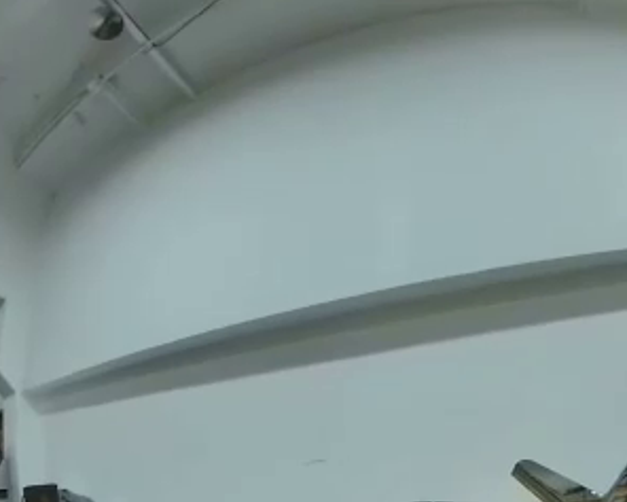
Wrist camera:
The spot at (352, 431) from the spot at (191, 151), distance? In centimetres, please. about 167.4 cm
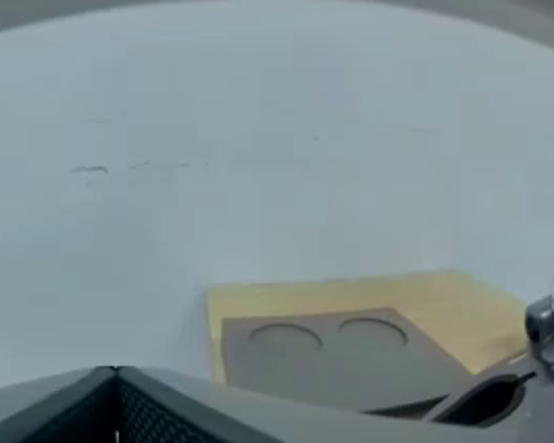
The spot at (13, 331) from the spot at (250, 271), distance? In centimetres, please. about 60.5 cm
